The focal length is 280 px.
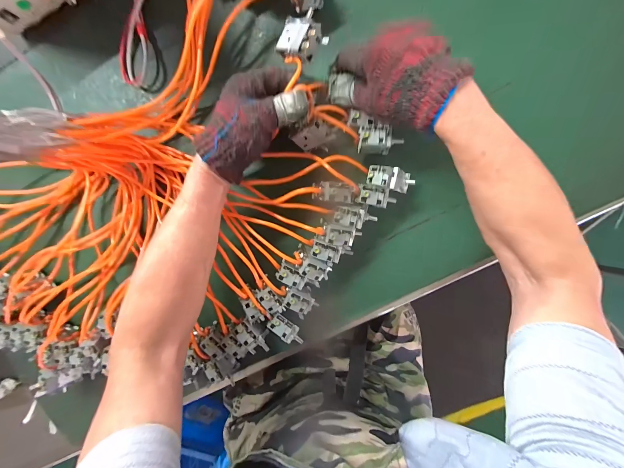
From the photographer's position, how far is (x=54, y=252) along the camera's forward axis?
1.198 ft

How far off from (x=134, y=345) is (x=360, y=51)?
366 mm

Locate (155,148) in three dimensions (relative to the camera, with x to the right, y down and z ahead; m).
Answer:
(-0.212, -0.116, 0.380)

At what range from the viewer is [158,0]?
1.321 ft

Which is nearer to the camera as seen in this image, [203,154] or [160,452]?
[160,452]

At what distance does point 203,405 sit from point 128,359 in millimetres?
1049

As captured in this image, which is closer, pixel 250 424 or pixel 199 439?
pixel 250 424

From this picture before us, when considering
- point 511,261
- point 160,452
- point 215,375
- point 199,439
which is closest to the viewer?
point 160,452

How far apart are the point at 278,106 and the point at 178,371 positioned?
0.298 m

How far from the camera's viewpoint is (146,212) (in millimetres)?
420

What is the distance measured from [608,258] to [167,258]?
6.134ft

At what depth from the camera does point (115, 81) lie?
406mm

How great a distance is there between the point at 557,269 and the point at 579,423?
0.398 feet

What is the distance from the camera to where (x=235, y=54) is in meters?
0.392

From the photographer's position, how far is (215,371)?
39.2 cm

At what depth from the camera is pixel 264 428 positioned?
452 millimetres

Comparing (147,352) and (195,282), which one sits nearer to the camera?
(147,352)

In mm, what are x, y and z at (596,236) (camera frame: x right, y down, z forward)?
(1315, 11, 1288)

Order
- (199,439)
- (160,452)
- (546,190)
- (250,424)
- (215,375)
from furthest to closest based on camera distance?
(199,439), (250,424), (215,375), (546,190), (160,452)

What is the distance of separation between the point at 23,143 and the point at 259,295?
289 mm

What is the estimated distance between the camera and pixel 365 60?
0.283 meters

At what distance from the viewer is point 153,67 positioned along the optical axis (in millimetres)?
402

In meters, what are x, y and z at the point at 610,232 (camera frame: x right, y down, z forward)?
(1.332, -0.006, 1.246)
